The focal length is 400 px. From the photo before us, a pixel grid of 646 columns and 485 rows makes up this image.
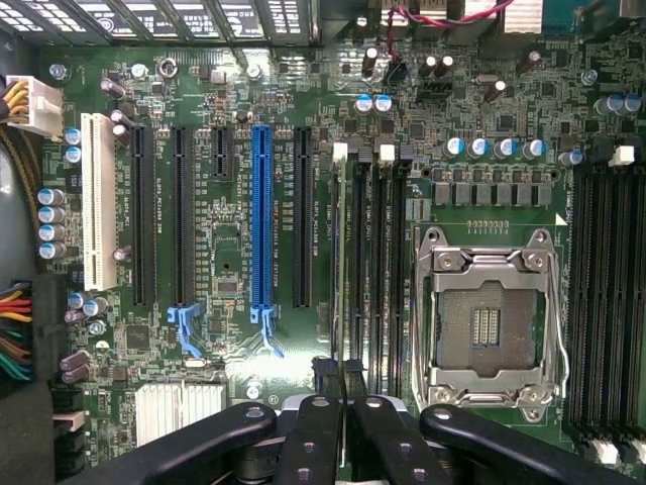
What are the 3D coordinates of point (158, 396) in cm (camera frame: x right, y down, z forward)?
(-8.3, 7.6, 20.1)

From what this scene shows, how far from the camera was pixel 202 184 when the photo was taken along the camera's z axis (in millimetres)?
204

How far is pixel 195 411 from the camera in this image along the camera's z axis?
20.1cm

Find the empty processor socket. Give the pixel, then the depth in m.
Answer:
(490, 323), 0.205 m

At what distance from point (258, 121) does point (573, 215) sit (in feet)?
0.556

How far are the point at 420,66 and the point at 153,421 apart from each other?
8.88 inches

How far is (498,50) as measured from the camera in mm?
190

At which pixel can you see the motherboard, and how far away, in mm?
(227, 263), 206 mm

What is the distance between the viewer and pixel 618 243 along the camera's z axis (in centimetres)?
20.1

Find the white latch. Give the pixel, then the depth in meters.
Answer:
[340, 151], 0.186 meters

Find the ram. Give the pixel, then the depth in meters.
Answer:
(340,274), 0.204 meters

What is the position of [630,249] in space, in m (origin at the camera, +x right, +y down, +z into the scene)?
(0.160, 0.001, 0.204)

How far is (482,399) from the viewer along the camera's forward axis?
205 millimetres

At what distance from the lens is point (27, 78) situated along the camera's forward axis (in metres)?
0.179

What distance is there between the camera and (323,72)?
0.660ft

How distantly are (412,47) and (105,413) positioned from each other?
249mm

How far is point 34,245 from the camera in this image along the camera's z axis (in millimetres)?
204
